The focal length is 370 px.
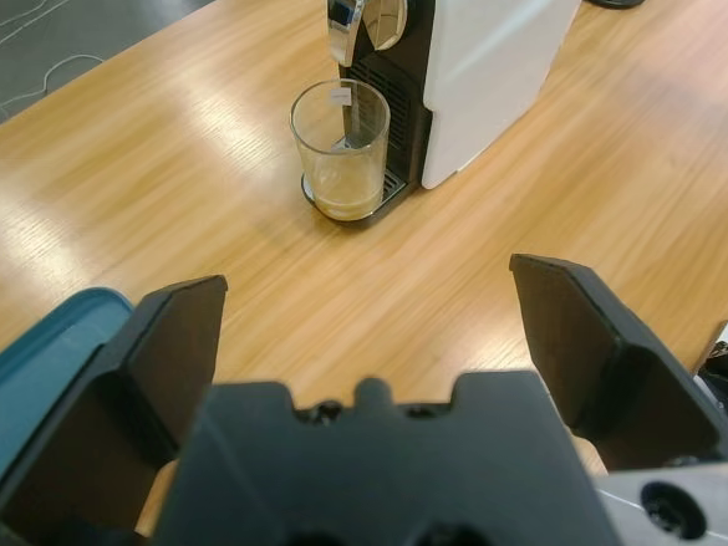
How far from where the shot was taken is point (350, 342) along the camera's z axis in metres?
0.31

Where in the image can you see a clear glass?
(339, 148)

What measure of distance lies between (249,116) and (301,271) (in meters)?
0.20

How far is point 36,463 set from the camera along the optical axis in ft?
0.18

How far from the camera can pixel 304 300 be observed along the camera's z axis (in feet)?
1.08

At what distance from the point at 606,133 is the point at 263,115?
376 mm

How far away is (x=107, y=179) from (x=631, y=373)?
46.6 cm

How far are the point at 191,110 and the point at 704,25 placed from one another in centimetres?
67.4

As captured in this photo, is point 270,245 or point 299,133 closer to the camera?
point 299,133

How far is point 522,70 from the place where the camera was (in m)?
0.33

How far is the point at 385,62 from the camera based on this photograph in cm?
27.1

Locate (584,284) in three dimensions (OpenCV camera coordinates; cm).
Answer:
(5.2, 0.3, 8.7)

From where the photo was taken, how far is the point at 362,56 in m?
0.26

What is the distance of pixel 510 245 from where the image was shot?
349 mm

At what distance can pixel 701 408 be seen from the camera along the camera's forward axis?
0.06 meters

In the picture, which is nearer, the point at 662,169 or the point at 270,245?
the point at 270,245

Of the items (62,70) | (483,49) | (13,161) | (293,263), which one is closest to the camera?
(483,49)

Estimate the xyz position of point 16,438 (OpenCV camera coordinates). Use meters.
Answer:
(-0.271, 0.128, 0.275)
